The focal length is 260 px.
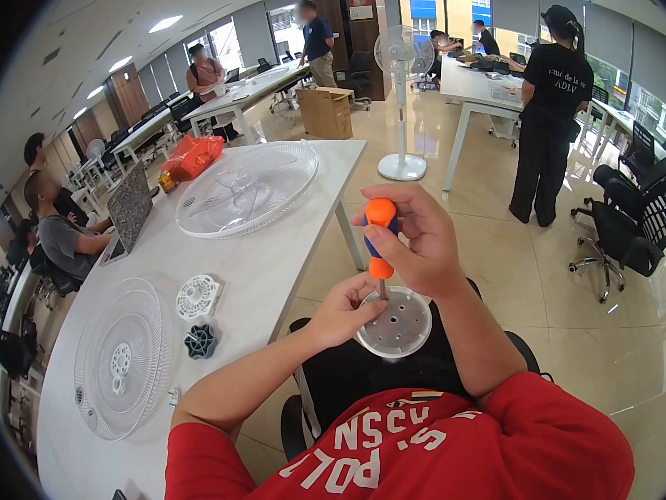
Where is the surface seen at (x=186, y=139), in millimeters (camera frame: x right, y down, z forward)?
(-799, -588, 1116)

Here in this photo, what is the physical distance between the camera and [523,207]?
1439mm

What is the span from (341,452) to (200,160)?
111.3 cm

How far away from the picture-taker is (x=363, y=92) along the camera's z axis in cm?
370.8

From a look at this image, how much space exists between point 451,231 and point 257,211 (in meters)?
0.550

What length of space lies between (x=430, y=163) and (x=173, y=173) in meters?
1.908

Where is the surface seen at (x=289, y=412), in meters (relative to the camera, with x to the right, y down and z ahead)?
(-0.113, 0.386, 0.519)

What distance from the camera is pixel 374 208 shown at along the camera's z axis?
0.709ft

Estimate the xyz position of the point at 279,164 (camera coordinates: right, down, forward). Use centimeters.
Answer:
(-17.8, -27.8, 79.6)

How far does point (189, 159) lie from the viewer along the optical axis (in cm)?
93.8

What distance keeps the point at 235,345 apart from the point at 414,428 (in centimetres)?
34.2

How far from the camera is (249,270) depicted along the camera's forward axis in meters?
0.554

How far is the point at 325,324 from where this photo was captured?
340 mm

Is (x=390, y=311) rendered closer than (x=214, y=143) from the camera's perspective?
Yes

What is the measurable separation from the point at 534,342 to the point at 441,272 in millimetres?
1268

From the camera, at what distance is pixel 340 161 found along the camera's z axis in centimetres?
79.1

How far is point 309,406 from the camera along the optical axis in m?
0.514

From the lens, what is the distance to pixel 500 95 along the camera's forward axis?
1309mm

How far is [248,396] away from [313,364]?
0.957 feet
